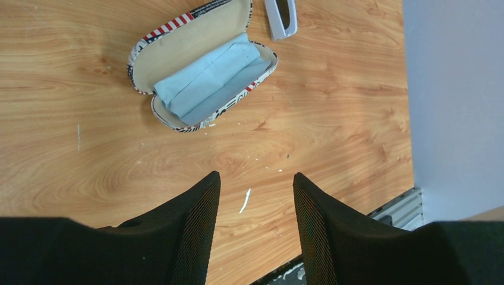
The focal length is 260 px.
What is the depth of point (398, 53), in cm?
62.7
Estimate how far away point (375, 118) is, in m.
0.55
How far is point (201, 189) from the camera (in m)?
0.11
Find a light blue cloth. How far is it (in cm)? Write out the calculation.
Location: (193, 92)
Edge pixels: (200, 58), (227, 100)
Size in pixels = √((227 − 200)² + (100 − 58)²) = 50 px
True size ≈ 5.5 cm
Depth = focal length × true size ÷ size in pixels = 260 × 5.5 ÷ 50 = 28.6 cm
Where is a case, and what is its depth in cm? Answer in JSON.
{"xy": [208, 26], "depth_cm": 26.1}
